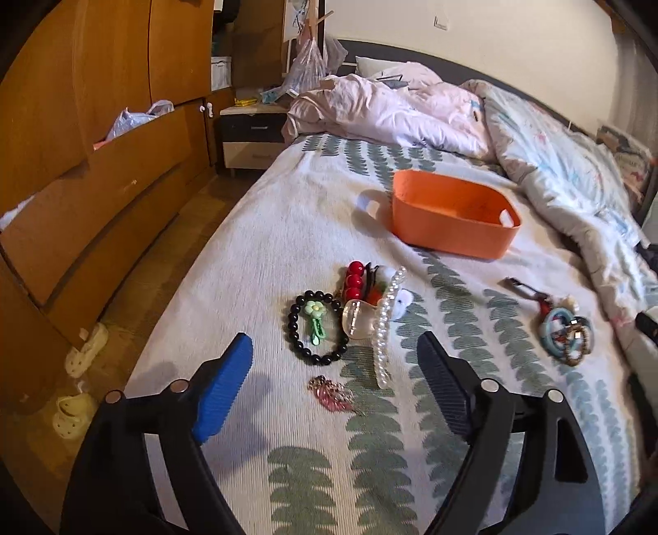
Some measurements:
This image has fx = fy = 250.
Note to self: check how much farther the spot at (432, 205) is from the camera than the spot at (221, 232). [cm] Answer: 6.5 centimeters
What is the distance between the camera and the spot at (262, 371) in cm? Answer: 19.4 centimeters
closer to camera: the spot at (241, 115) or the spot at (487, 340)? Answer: the spot at (487, 340)
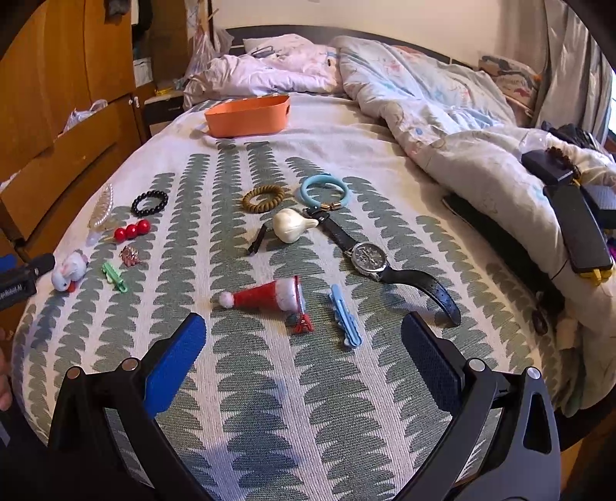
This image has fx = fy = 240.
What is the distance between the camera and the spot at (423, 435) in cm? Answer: 12.0 centimeters
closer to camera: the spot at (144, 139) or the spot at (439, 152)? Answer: the spot at (439, 152)
